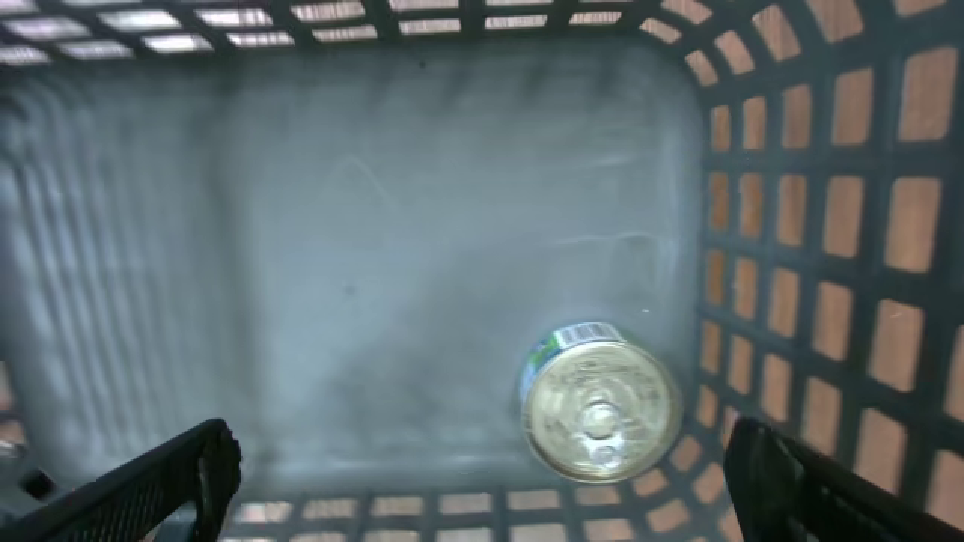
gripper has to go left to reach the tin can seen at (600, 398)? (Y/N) N
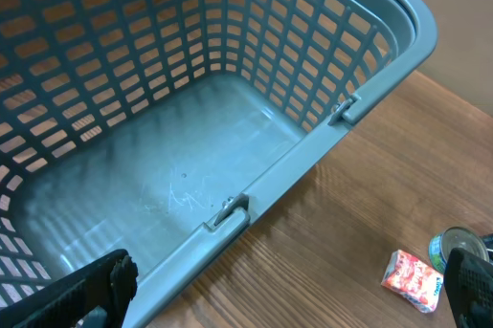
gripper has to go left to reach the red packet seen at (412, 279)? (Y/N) N
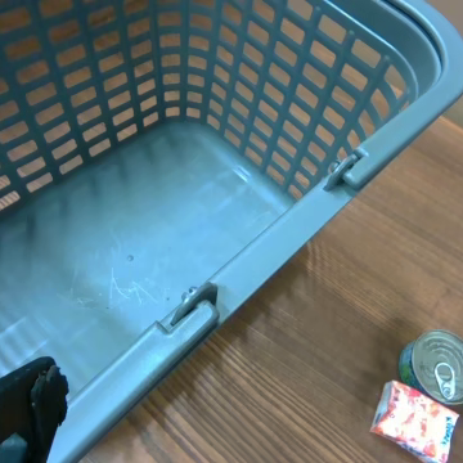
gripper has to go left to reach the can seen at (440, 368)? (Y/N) N
